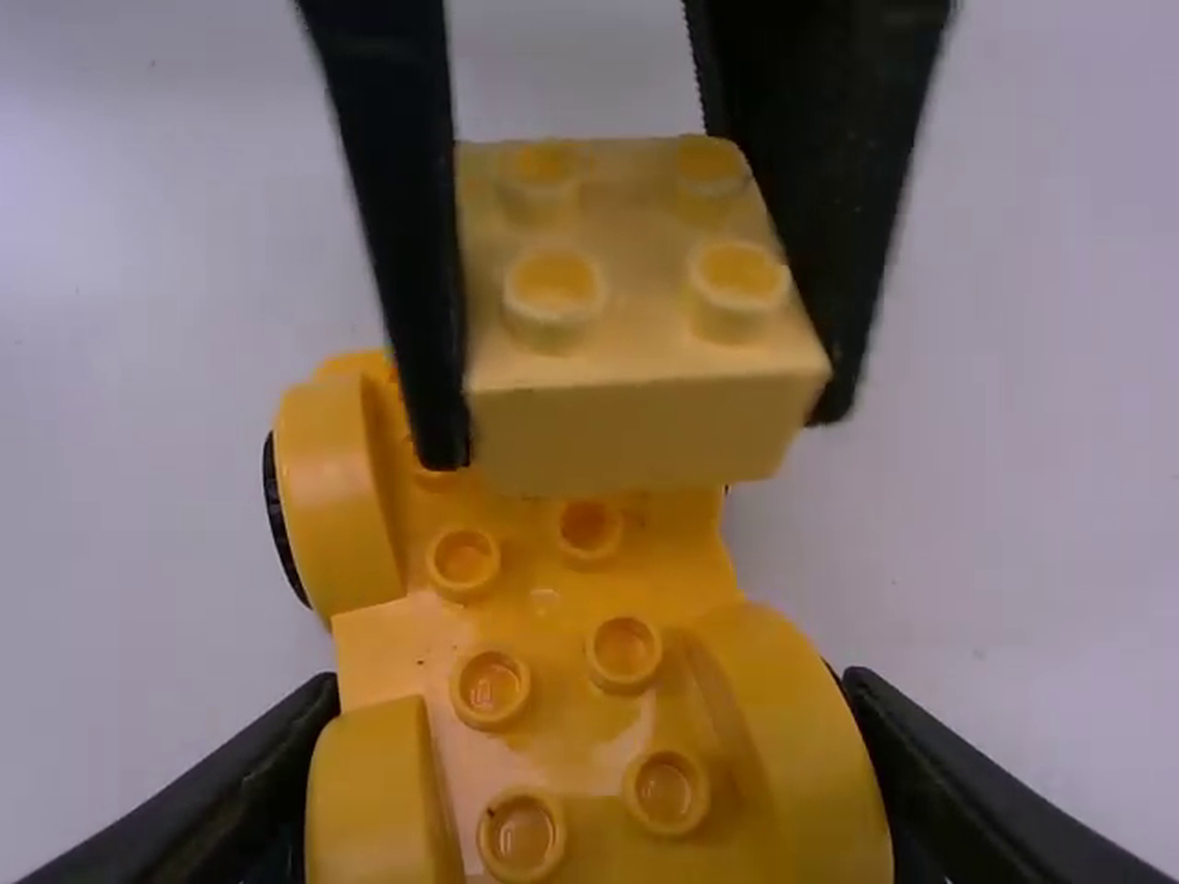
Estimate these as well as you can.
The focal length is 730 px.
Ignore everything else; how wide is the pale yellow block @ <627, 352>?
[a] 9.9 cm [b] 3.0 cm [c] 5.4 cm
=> [b] 3.0 cm
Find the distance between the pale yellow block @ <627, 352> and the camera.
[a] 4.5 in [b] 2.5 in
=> [b] 2.5 in
